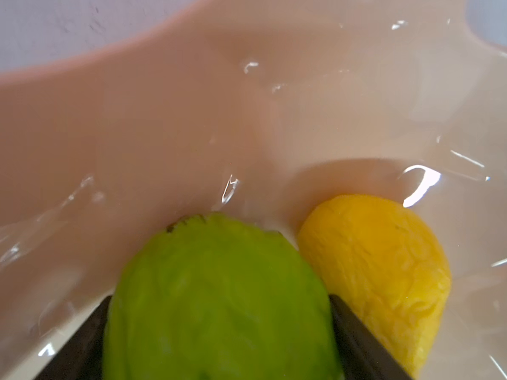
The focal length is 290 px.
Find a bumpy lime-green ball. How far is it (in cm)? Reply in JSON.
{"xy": [219, 334], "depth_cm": 6.7}
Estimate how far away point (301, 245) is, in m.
0.102
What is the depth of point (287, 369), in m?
0.067
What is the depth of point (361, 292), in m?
0.090
